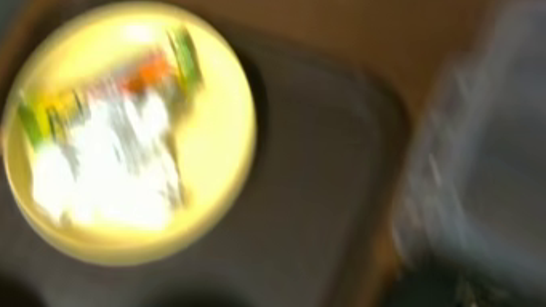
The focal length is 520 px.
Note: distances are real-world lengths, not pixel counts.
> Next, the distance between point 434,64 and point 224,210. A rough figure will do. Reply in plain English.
Going straight from point 434,64 to point 224,210 covers 7 in.
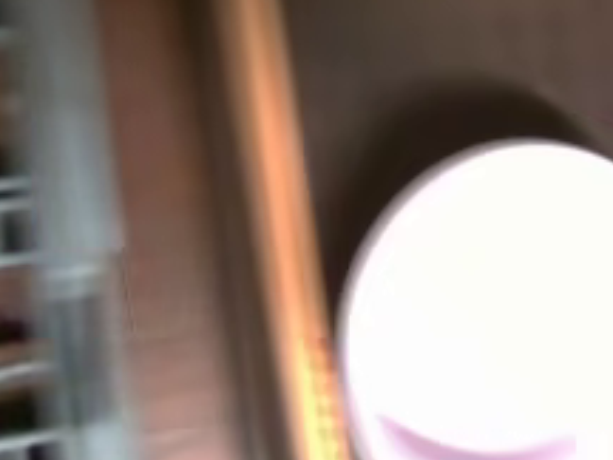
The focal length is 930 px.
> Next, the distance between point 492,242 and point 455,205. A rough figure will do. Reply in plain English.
Going straight from point 492,242 to point 455,205 covers 1 in.
